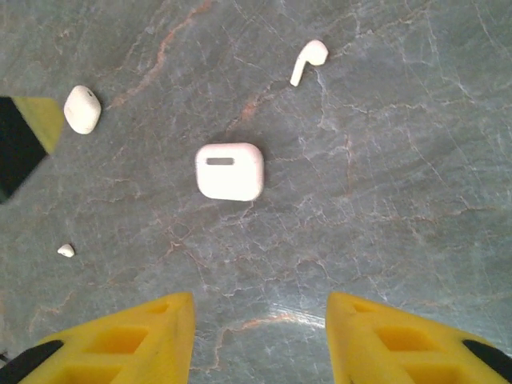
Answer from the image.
so is the white charging case @ (228,168) left of the tool tip or what Answer: Yes.
how far do the fingers have to go forward to get to the white charging case @ (228,168)
Answer in cm. Roughly is fine. Answer: 15 cm.
